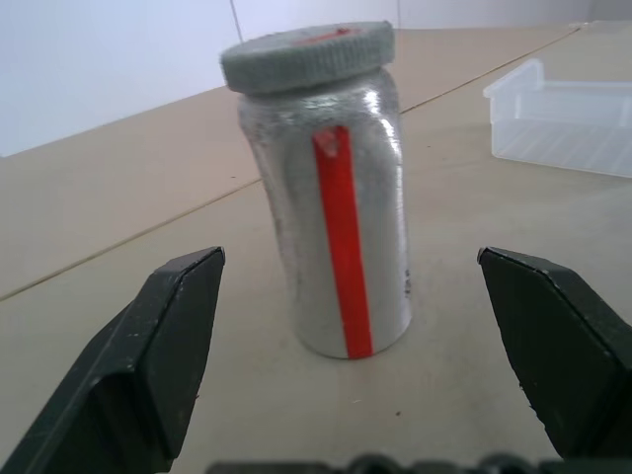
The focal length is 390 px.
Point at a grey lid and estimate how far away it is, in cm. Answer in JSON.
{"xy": [307, 57], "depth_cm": 9.8}
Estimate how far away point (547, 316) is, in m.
0.074
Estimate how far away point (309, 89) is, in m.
0.105
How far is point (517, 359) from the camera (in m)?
0.085
